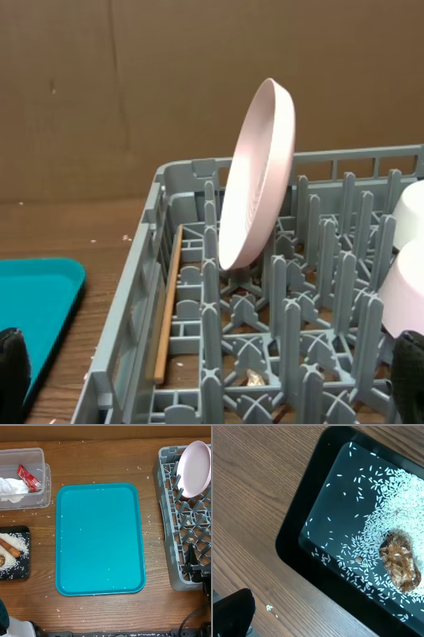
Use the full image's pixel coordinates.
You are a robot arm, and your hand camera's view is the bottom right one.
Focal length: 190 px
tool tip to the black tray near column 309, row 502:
19 centimetres
